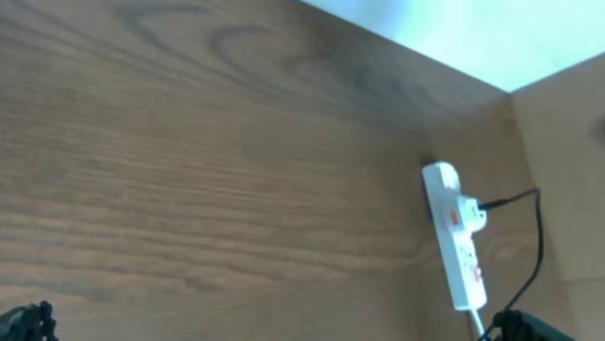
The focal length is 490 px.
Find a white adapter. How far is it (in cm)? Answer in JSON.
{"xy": [457, 214], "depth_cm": 66.3}
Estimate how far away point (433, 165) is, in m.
0.711
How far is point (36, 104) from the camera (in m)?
0.361
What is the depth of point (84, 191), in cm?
36.7
